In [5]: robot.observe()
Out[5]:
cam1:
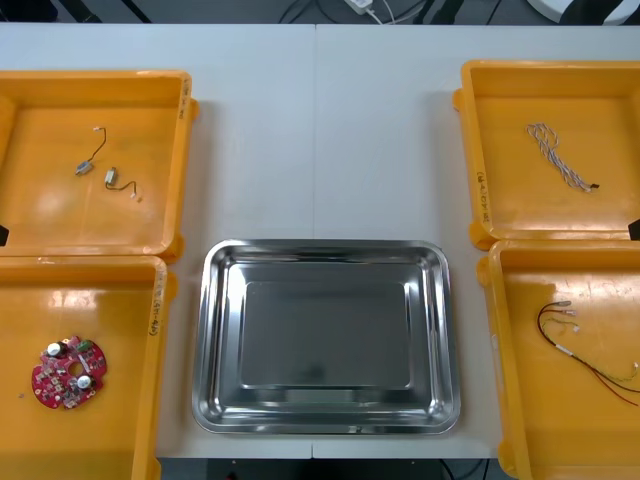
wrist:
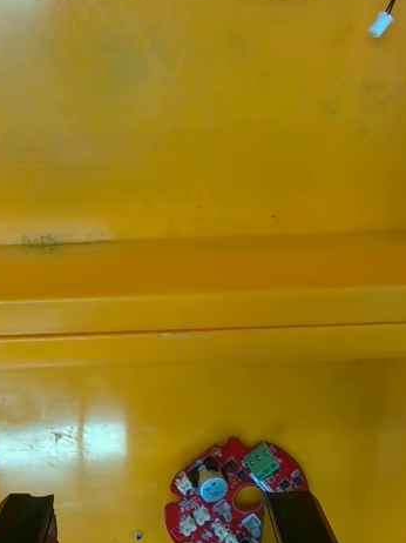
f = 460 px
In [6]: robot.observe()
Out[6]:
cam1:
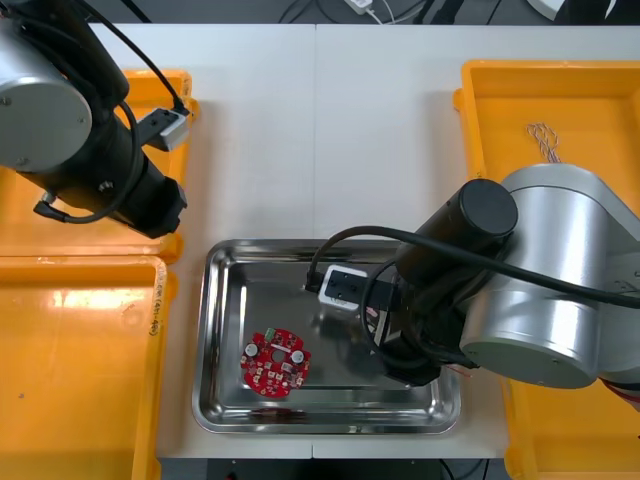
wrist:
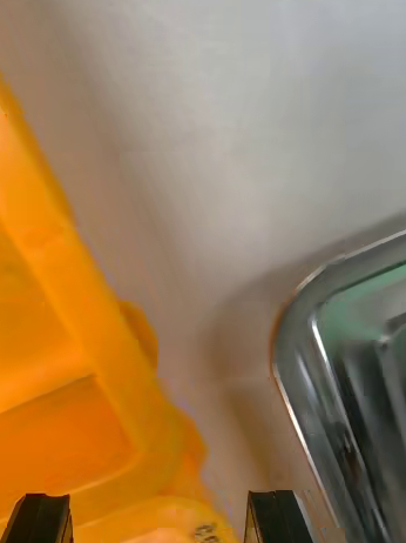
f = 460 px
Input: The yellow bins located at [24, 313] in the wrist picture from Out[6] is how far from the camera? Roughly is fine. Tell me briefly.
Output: Around 194 millimeters.
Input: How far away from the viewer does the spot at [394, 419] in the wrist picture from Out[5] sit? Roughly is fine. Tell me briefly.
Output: Close to 283 millimeters.
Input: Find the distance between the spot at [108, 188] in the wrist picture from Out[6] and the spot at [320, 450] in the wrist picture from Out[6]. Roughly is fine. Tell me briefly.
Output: That's roughly 147 millimeters.
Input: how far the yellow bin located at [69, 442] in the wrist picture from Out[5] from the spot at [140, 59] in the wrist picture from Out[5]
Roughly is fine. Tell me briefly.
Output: Around 214 millimeters, point to point.
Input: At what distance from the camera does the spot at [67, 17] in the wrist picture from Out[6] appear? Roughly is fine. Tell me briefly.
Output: Roughly 166 millimeters.
